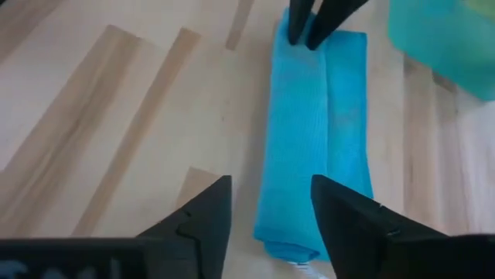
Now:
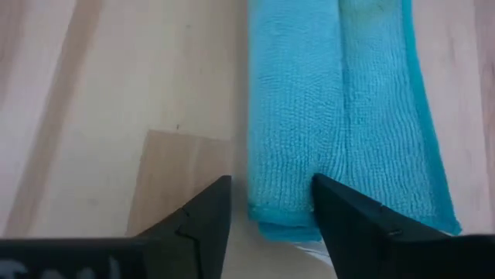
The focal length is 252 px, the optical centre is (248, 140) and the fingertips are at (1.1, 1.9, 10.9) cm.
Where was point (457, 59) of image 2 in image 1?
[390, 159]
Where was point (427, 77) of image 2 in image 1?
[372, 171]
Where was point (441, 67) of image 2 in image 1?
[381, 163]
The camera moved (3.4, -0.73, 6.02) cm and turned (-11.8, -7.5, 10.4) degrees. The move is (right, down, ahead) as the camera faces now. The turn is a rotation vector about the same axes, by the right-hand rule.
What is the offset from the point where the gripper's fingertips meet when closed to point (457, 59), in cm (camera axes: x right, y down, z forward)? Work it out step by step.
Same point in image 1: (390, 159)
Lens distortion: small
Corrected for the turn = (390, 159) rotated by (11.8, 7.5, -10.4) degrees = (436, 74)
Parallax in x = 436 - 457 = -21 px
Pixels from centre = 436 - 248 = 188 px
Depth = (focal length * move right - pixels from centre * move ahead) / parallax = (252 * 3.4 - 188 * 6.02) / (-21) = (856.8 - 1131.76) / (-21) = -274.96 / (-21) = 13.1 cm
Right of the camera = (x - centre x) * depth / focal length = (457 - 248) * 13.1 / 252 = 10.9 cm
Down from the camera = (y - centre y) * depth / focal length = (59 - 140) * 13.1 / 252 = -4.2 cm
Offset = (right, down, depth) - fingertips = (10.9, -4.2, 13.1) - (1.1, 1.9, 10.9) = (9.8, -6.1, 2.2) cm
Would closing now pinch that exact spot? no
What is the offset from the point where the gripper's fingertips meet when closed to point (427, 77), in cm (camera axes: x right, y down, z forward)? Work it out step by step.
Same point in image 1: (372, 171)
Lens distortion: small, but the point shifts too little to triangulate reliably
Estimated depth: about 12.8 cm
Right of the camera = (x - centre x) * depth / focal length = (427 - 248) * 12.8 / 252 = 9.1 cm
Down from the camera = (y - centre y) * depth / focal length = (77 - 140) * 12.8 / 252 = -3.2 cm
Offset = (right, down, depth) - fingertips = (9.1, -3.2, 12.8) - (1.1, 1.9, 10.9) = (8.0, -5.1, 1.9) cm
Would closing now pinch that exact spot? no
